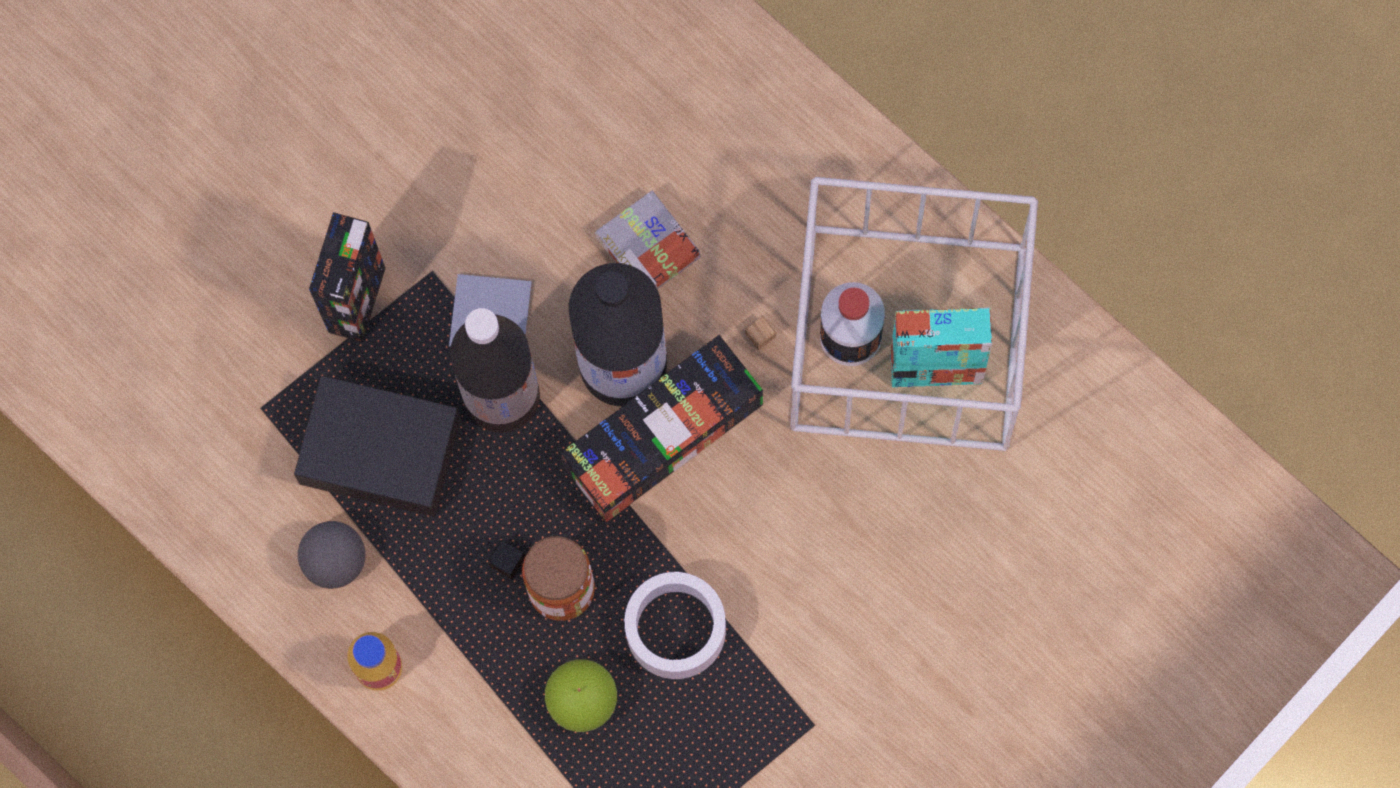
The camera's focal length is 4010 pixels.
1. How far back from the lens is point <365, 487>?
Roughly 12.9 feet
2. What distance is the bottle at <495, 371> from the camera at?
Roughly 12.4 feet
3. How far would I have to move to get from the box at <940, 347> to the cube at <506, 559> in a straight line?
Roughly 1.6 feet
